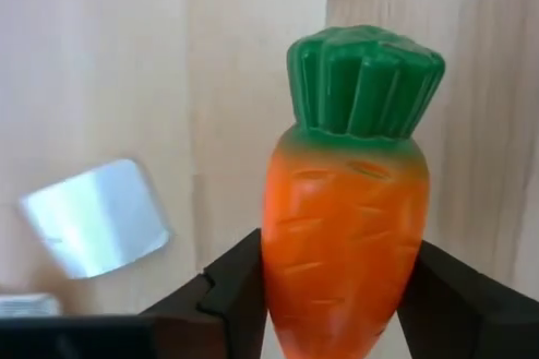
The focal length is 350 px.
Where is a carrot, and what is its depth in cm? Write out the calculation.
Pixel: (346, 234)
Edge pixels: (265, 192), (426, 211)
Apparent size = √((426 - 265)² + (211 - 192)²) = 162 px
Physical size ≈ 3.6 cm
Depth = focal length × physical size / apparent size = 350 × 3.6 / 162 = 7.8 cm
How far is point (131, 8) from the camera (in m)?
0.14
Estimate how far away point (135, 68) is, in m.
0.15
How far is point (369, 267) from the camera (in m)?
0.08
